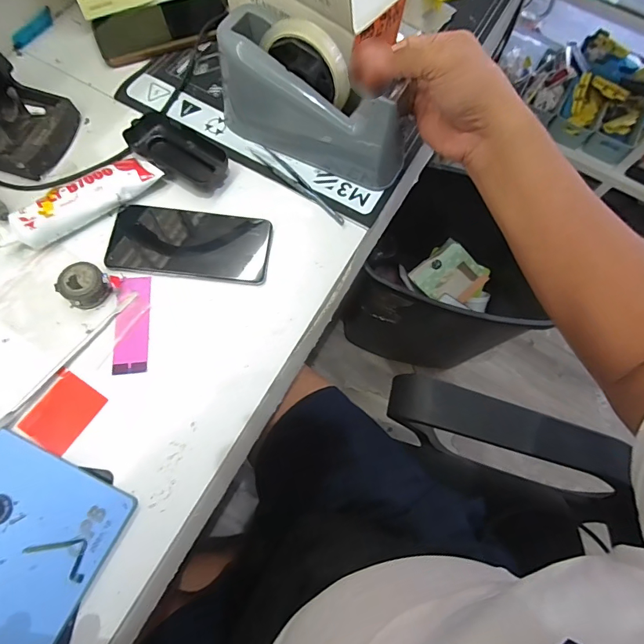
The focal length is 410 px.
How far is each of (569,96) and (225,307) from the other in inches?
45.11

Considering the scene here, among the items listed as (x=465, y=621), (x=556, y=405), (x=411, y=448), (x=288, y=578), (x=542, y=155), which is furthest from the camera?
(x=556, y=405)

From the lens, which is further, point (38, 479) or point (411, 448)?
point (411, 448)

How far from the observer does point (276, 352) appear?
0.377 metres

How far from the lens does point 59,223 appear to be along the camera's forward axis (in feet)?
1.272

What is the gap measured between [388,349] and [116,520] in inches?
32.55

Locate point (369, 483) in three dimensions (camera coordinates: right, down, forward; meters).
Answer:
(0.060, 0.203, 0.510)

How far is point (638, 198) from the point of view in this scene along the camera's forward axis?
3.623 ft

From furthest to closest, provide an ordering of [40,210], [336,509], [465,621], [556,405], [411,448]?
[556,405], [411,448], [336,509], [40,210], [465,621]

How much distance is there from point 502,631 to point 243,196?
42.2 cm

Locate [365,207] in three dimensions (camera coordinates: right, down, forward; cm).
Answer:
(4.6, -12.3, 43.6)

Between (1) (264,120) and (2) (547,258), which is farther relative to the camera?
(1) (264,120)

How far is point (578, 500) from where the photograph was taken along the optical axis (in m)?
0.609

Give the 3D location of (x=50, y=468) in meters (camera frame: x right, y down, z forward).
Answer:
(-0.220, 0.119, 0.330)

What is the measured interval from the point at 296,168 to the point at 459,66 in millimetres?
196

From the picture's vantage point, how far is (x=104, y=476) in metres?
0.335

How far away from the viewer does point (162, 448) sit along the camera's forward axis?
1.141ft

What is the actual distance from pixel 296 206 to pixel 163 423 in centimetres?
25.2

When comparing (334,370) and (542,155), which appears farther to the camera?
(334,370)

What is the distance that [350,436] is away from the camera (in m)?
0.569

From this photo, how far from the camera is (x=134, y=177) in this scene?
0.410 metres

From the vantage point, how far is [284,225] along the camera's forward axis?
1.394ft

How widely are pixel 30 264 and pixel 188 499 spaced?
0.891 feet
